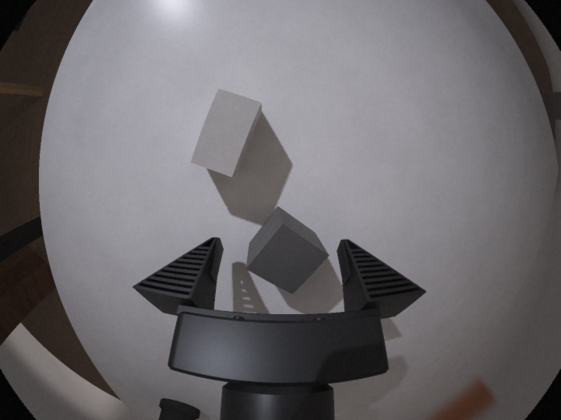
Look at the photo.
### Next, the distance between the spot at pixel (x=231, y=103) and the block near (x=285, y=251). [centimetres] Just the number.
8.4

### How far back from the lens is the block near (x=285, y=251) (centimetres)? Just the number.
10.5

### i need the depth for the spot at pixel (x=387, y=226)
[centimetres] Just the number.
14.5

### Tell me which of the spot at pixel (x=441, y=246) and the spot at pixel (x=347, y=202) sits nearer to the lens.
spot at pixel (x=347, y=202)

